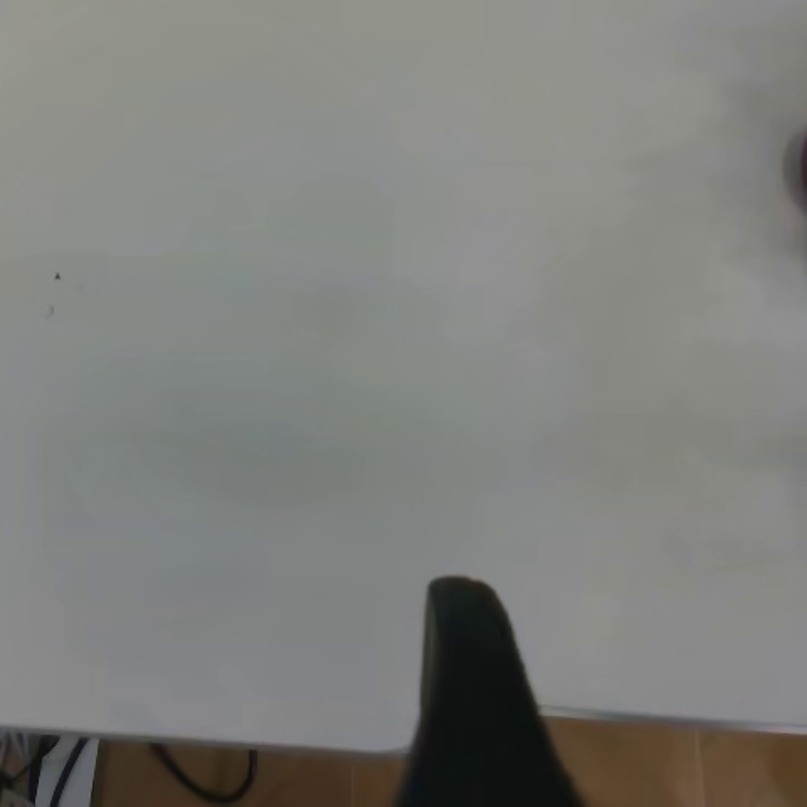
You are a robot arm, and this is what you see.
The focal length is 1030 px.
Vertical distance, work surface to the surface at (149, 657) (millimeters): 0
